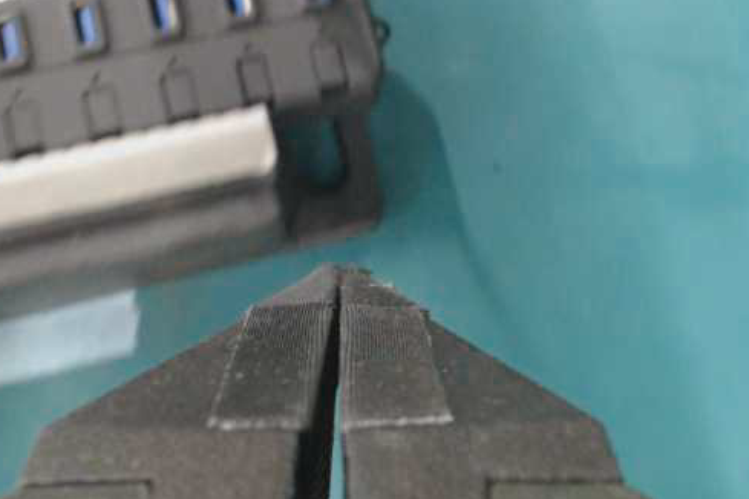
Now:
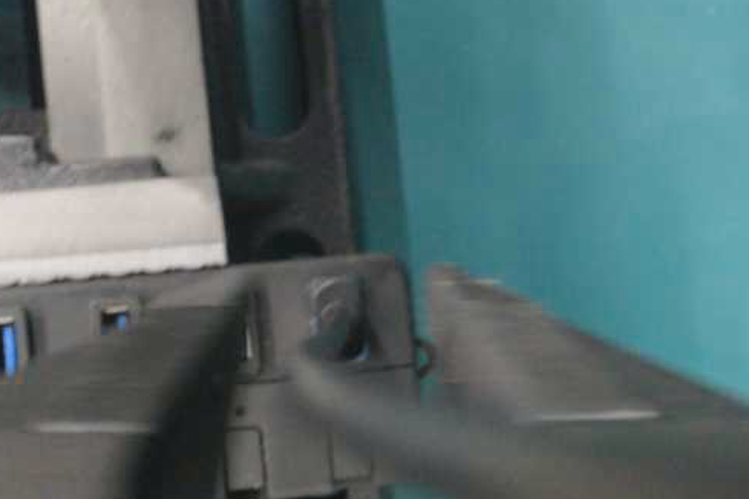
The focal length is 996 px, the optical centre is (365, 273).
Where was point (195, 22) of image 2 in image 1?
out of view
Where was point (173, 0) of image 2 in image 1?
out of view
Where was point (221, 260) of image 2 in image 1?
out of view
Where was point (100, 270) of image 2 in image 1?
out of view
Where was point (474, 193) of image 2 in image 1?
out of view
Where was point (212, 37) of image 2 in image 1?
out of view
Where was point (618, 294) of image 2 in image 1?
[532, 14]
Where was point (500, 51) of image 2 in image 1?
out of view
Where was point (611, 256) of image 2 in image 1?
out of view
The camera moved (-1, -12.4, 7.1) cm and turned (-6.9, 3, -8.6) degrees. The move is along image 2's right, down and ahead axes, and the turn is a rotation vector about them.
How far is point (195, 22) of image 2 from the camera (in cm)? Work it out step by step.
In image 1: out of view, so can't triangulate
Estimated depth ~ 21.5 cm
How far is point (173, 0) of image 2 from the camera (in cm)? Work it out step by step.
In image 1: out of view, so can't triangulate
Estimated depth ~ 21.5 cm
